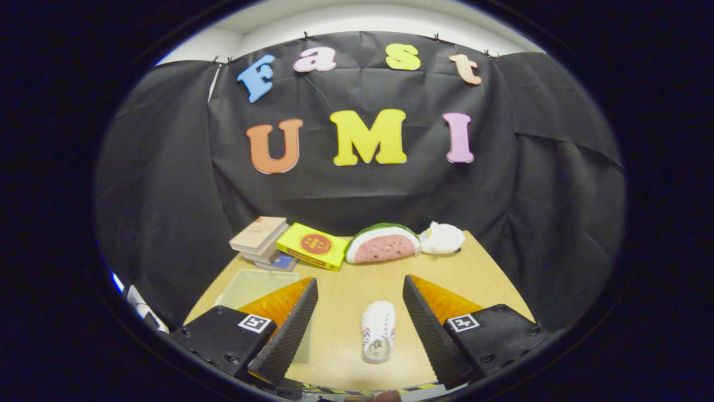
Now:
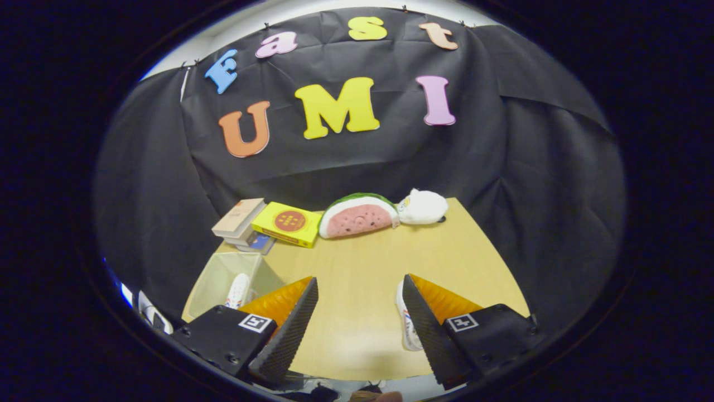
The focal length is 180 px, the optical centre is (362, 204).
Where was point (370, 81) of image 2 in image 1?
[403, 115]
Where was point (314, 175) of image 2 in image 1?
[339, 201]
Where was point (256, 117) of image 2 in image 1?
[287, 134]
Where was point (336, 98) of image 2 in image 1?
[369, 128]
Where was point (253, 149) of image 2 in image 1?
[280, 167]
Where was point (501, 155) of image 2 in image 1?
[510, 190]
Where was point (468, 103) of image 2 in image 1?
[485, 140]
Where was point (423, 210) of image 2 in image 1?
[443, 241]
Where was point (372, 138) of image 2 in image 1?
[399, 171]
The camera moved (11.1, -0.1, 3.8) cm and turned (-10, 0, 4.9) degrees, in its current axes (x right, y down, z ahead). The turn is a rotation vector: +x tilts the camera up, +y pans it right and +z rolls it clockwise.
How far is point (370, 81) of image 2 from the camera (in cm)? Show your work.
Match in image 1: (403, 115)
Lens distortion: too large to triangulate
Depth by eye ≈ 61.7 cm
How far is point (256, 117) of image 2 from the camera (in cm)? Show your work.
Match in image 1: (287, 134)
Lens distortion: too large to triangulate
Depth by eye ≈ 68.2 cm
